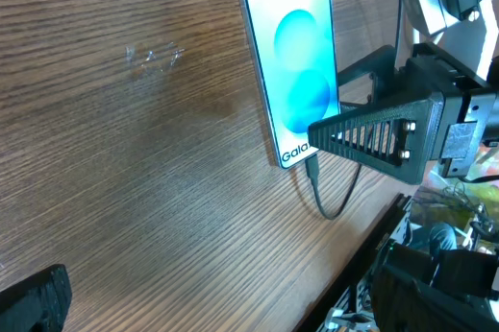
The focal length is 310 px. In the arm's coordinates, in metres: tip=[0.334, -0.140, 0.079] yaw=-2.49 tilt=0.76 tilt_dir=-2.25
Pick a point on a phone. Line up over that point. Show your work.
Phone: pixel (291, 78)
Going straight down, the gripper lands at: (98, 195)
Gap right in the image ≈ 0.144 m
Gap up in the image ≈ 0.060 m
Image right, in the arm's axes = (cos(yaw), sin(yaw)) = (cos(-2.49), sin(-2.49)) = (-0.795, -0.606)
Image up, in the arm's axes = (-sin(yaw), cos(yaw)) = (0.606, -0.795)
Move = gap right × image right + gap up × image up = 0.144 × (-0.795, -0.606) + 0.060 × (0.606, -0.795) = (-0.078, -0.135) m
Goal = tip + move = (0.334, -0.140) + (-0.078, -0.135) = (0.256, -0.275) m
Length of the move = √((-0.078)² + (-0.135)²) = 0.156 m
Lined up to begin with (within 0.02 m)? 0.156 ≥ 0.02, so no
